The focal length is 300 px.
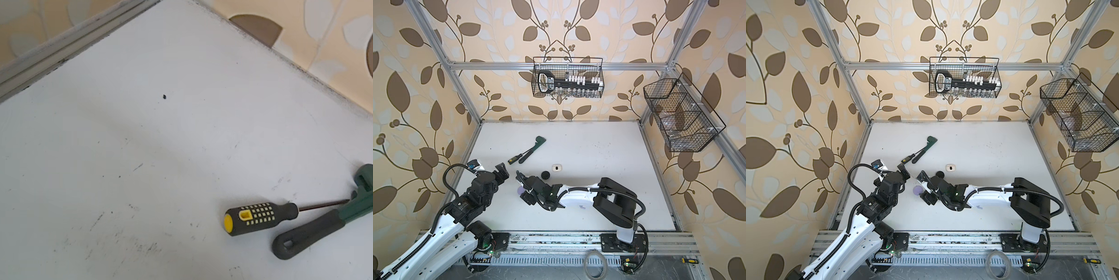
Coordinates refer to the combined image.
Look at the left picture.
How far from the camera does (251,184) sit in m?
0.355

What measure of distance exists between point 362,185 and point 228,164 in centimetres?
19.7

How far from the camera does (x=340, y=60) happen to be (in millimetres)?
521

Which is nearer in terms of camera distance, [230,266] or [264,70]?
[230,266]

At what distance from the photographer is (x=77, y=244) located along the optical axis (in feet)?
0.918

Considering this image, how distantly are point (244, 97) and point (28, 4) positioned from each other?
0.942ft

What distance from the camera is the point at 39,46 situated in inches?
18.65

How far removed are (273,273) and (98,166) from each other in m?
0.208

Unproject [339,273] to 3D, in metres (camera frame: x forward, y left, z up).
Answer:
(0.305, -0.175, -0.142)

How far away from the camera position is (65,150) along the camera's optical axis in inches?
13.14

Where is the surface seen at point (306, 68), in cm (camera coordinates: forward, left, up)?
(56.5, -23.6, 13.1)

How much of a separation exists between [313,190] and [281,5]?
32.6 centimetres

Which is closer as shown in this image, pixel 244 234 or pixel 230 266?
pixel 230 266

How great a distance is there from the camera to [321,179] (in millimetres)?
385

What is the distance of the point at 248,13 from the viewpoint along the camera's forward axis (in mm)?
573

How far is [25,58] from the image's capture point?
46.0 cm

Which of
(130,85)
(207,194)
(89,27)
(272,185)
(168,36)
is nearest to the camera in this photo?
(207,194)

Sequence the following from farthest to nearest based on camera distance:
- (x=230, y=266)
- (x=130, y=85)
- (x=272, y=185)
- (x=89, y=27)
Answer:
(x=89, y=27) > (x=130, y=85) > (x=272, y=185) > (x=230, y=266)

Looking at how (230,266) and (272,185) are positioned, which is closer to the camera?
(230,266)

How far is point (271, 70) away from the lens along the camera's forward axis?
0.508 meters

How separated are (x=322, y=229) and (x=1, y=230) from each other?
1.013ft

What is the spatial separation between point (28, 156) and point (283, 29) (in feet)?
1.480

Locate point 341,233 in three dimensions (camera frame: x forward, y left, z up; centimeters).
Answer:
(33.8, -19.4, -10.9)
